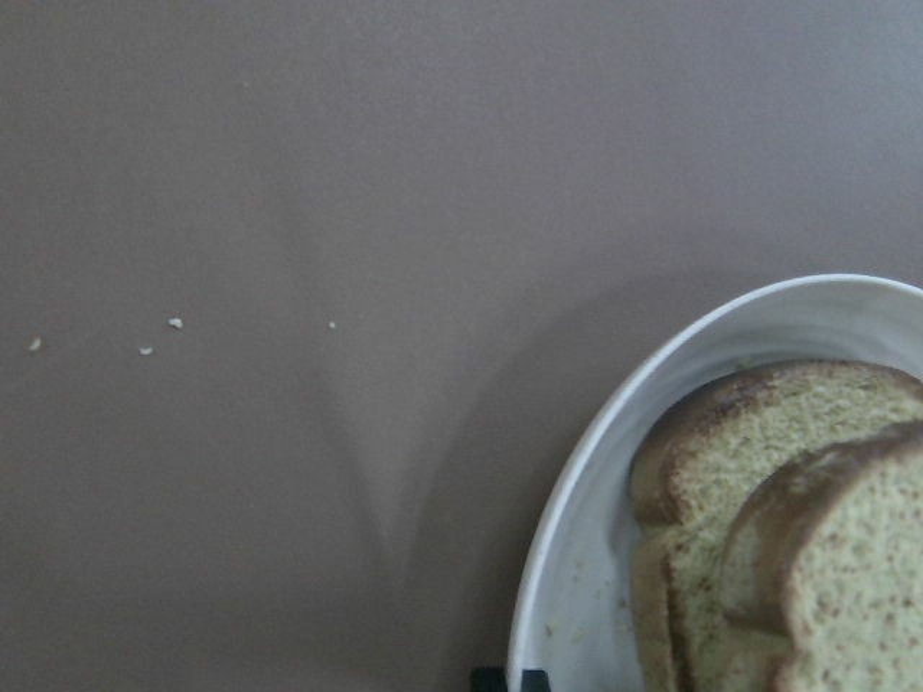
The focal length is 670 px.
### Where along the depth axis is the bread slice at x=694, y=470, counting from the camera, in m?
It's 0.161 m away.

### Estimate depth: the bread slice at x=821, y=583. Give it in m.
0.133 m or so.

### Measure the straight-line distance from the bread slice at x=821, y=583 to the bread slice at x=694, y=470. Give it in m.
0.036 m

